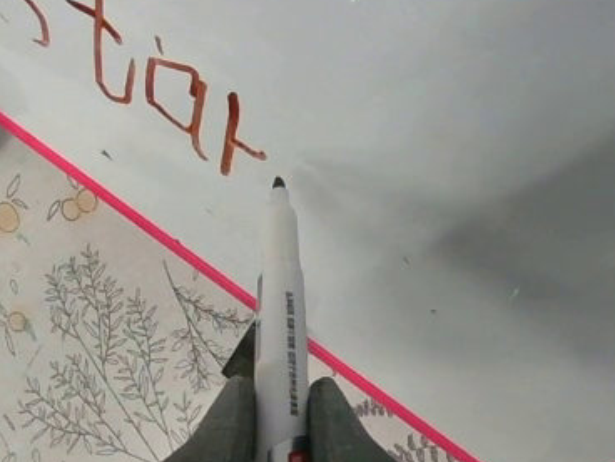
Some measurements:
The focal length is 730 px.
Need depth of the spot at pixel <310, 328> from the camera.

The camera is 243 mm from the spot at pixel <310, 328>.

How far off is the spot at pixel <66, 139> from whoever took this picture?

Somewhere near 254 mm.

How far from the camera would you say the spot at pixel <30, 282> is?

Close to 293 mm.

